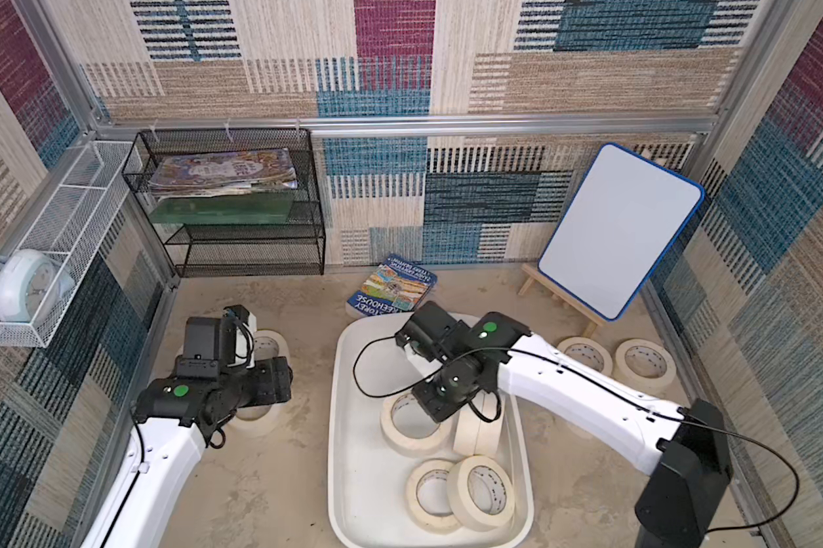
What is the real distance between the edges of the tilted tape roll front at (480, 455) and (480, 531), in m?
0.121
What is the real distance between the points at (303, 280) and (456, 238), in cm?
39.0
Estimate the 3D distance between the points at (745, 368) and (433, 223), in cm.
69.6
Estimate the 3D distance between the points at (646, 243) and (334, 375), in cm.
62.4
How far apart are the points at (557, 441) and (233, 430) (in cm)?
61.8
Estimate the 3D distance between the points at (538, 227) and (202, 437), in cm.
93.6
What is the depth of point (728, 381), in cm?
99.3
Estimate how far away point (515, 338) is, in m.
0.574
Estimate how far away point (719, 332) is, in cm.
101.3
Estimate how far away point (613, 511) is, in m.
0.860
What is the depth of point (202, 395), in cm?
53.7
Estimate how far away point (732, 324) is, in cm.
97.6
